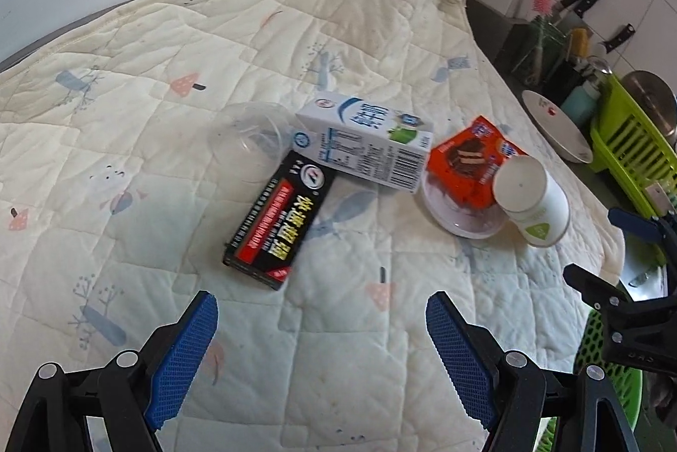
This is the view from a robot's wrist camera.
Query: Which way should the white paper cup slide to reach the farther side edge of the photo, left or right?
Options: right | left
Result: left
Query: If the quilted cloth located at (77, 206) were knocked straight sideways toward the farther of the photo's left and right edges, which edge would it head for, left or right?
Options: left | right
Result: right
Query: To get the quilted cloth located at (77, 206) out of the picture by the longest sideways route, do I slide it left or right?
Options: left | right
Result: right
